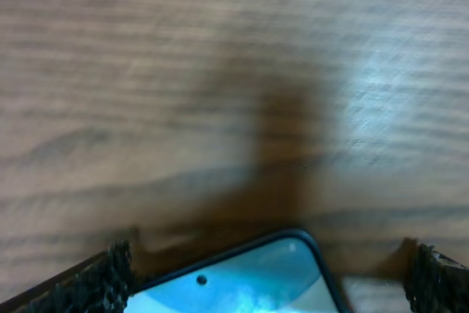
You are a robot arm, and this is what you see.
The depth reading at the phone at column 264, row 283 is four inches.
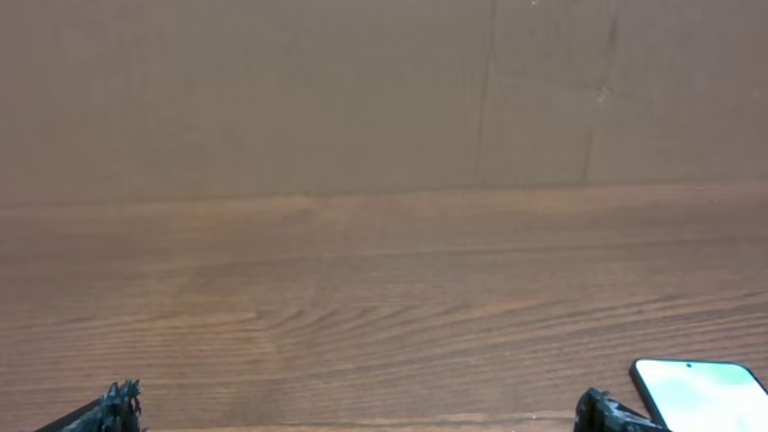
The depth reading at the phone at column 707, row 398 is twelve inches.
